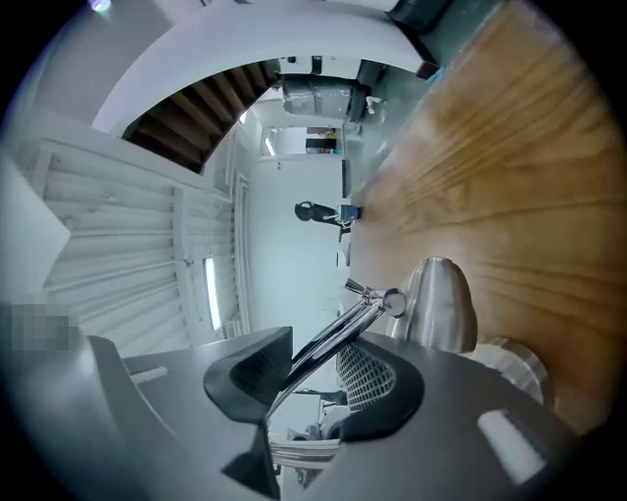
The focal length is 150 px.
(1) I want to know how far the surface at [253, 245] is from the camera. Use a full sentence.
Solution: The camera sees the surface at [253, 245] at a depth of 9.7 ft.
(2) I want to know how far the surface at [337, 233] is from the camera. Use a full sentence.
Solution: The camera sees the surface at [337, 233] at a depth of 9.5 ft.
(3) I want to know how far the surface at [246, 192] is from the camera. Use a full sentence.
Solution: The camera sees the surface at [246, 192] at a depth of 9.1 ft.
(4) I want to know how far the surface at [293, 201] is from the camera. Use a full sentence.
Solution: The camera sees the surface at [293, 201] at a depth of 9.3 ft.
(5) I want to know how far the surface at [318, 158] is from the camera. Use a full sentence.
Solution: The camera sees the surface at [318, 158] at a depth of 9.0 ft.
